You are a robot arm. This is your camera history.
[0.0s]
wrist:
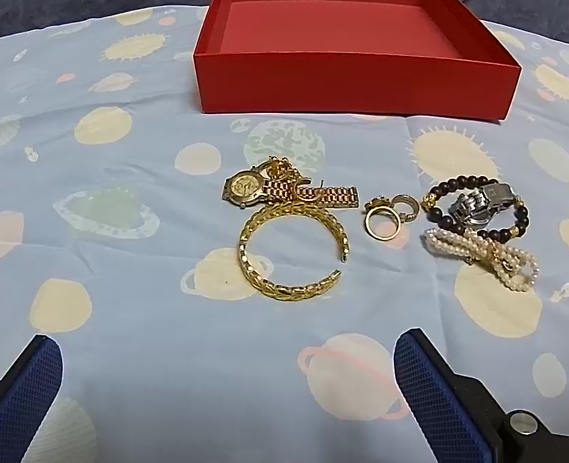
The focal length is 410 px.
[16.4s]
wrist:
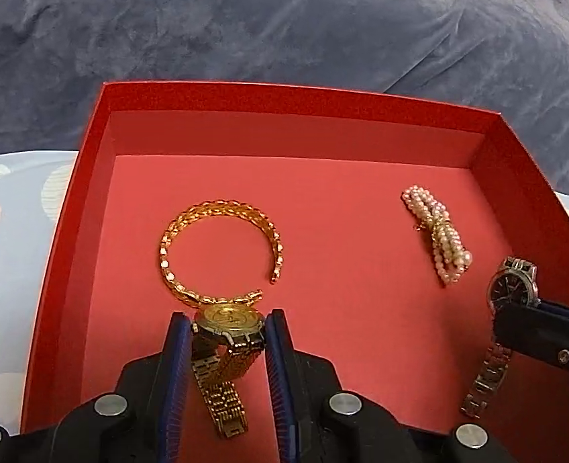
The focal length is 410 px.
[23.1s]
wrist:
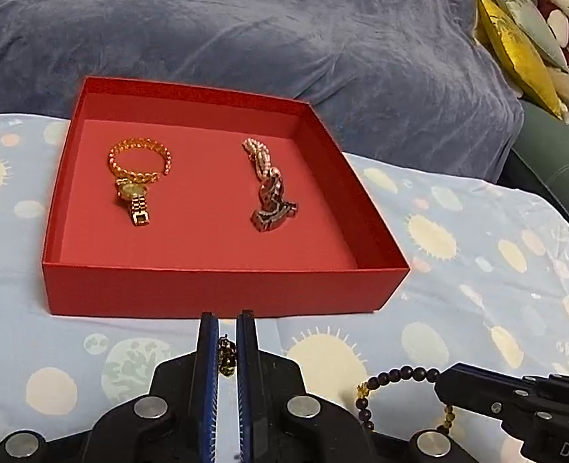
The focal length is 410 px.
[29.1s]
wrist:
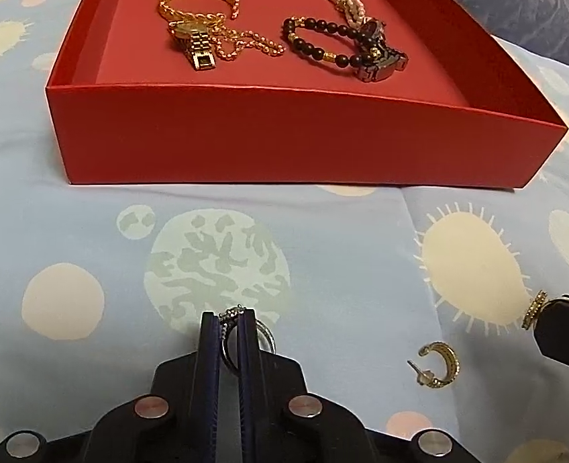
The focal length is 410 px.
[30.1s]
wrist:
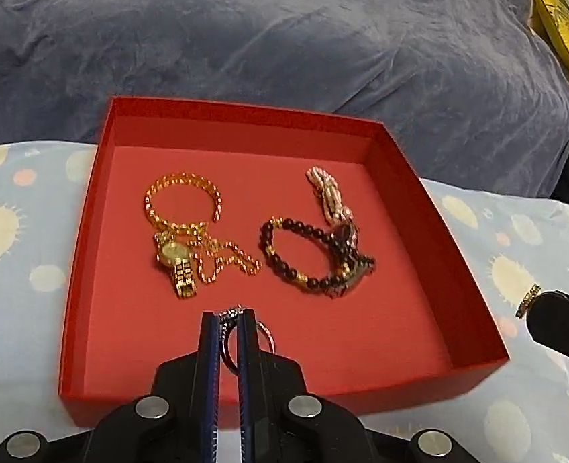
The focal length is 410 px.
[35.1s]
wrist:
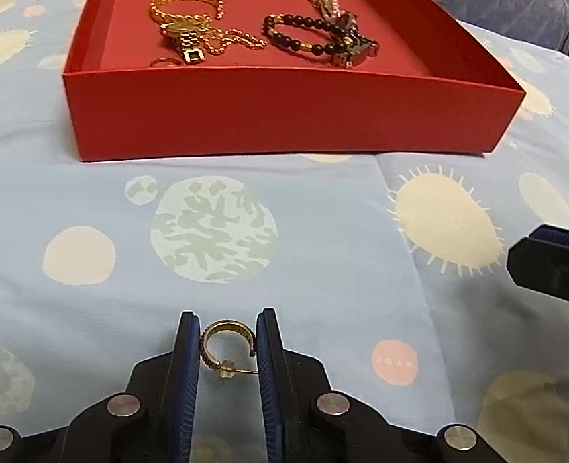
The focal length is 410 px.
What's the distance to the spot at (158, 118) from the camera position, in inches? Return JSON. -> {"answer_in": 6.6}
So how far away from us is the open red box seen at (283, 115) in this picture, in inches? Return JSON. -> {"answer_in": 7.2}
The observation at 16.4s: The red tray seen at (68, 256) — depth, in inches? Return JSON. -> {"answer_in": 5.4}
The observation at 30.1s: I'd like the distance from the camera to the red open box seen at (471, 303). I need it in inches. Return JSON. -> {"answer_in": 9.9}
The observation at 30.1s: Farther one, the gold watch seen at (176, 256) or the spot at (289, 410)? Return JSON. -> {"answer": "gold watch seen at (176, 256)"}
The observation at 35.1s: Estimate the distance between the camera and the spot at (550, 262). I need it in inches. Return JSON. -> {"answer_in": 5.0}
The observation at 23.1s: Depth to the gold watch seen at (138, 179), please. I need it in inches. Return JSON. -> {"answer_in": 13.1}
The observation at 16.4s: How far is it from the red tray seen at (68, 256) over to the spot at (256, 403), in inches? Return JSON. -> {"answer_in": 3.6}
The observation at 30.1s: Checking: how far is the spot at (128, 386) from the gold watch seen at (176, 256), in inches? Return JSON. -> {"answer_in": 3.4}
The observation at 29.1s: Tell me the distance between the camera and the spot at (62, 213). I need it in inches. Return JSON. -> {"answer_in": 5.6}
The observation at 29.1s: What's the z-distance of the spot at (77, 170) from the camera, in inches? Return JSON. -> {"answer_in": 5.7}
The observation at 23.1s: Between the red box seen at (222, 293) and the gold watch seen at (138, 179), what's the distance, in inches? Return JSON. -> {"answer_in": 5.8}
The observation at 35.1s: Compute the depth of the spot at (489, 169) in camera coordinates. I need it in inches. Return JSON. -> {"answer_in": 9.4}
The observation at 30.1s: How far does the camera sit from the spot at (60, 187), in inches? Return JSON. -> {"answer_in": 11.1}
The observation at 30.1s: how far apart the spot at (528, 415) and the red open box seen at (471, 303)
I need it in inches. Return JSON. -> {"answer_in": 4.3}
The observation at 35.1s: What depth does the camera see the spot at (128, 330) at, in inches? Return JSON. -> {"answer_in": 5.3}
